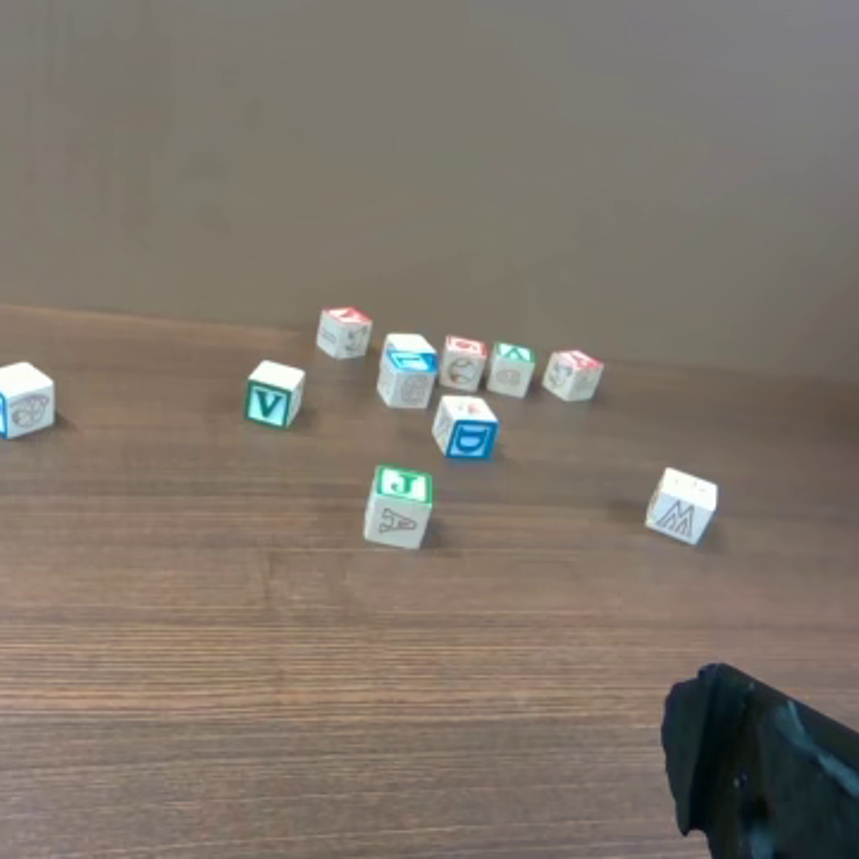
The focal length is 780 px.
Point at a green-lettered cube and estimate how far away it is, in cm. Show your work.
Location: (273, 402)
Edge pixels: (266, 422), (281, 364)
Size in pixels = sqrt((281 - 266)^2 + (422 - 364)^2) = 60 px
True size ≈ 3.8 cm
Depth = focal length * true size / size in pixels = 780 * 3.8 / 60 = 49.4 cm
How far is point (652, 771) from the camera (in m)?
0.310
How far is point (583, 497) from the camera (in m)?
0.482
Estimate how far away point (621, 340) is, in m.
0.685
